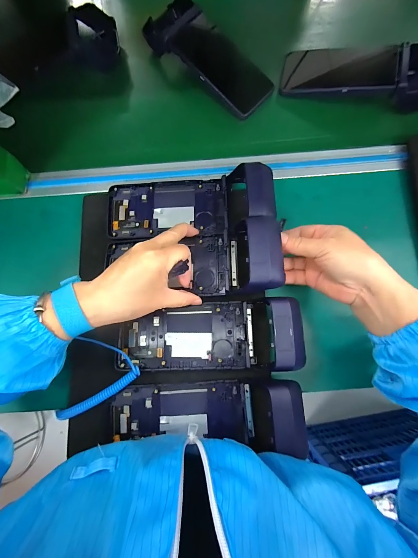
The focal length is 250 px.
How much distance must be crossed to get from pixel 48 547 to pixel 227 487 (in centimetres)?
12.2

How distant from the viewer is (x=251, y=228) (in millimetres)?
268

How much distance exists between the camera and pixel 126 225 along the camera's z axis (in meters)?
0.349

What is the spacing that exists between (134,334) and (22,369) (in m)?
0.128

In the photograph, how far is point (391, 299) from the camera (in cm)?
22.5

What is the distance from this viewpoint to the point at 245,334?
0.313 m

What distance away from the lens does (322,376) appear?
0.333 m

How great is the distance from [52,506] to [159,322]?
0.184 meters

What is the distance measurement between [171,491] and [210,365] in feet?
0.463

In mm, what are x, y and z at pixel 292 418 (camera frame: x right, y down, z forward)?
(83, 139, 252)

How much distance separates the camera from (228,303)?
12.58 inches

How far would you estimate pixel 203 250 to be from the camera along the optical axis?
1.045 feet

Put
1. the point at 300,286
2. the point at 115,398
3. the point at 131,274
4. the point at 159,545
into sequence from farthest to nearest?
the point at 300,286, the point at 115,398, the point at 131,274, the point at 159,545

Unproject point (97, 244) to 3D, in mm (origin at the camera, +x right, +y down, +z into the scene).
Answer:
(-154, -48, 348)

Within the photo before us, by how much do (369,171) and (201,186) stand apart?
10.04 inches

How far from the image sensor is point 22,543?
16.1 centimetres

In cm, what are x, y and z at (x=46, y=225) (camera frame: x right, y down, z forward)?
(-25.2, -8.2, 39.2)

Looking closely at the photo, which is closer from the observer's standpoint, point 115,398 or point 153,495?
point 153,495

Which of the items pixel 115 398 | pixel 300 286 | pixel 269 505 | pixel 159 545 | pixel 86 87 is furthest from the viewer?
pixel 86 87

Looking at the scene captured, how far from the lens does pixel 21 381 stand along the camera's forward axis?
205 millimetres

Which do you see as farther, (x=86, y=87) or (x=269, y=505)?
(x=86, y=87)

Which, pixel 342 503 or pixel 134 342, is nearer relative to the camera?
pixel 342 503

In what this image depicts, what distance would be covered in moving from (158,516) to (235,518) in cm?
4.8
